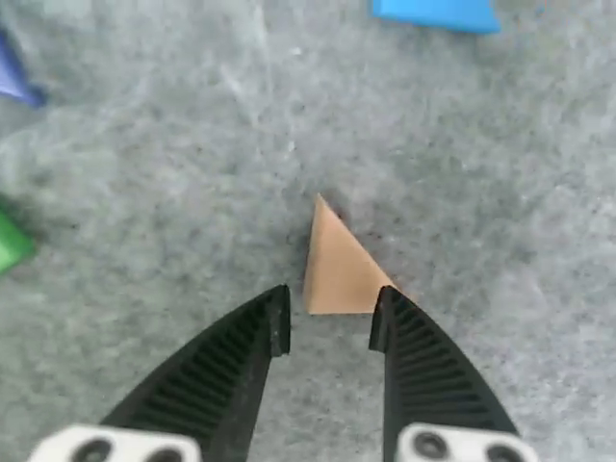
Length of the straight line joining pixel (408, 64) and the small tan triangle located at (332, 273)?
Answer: approximately 2.4 in
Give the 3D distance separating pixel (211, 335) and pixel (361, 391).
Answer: approximately 2.8 in
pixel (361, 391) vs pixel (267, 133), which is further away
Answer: pixel (361, 391)
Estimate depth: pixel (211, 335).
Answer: approximately 4.1 in
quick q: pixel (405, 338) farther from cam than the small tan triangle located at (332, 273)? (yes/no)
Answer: no
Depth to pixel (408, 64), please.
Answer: approximately 4.7 in
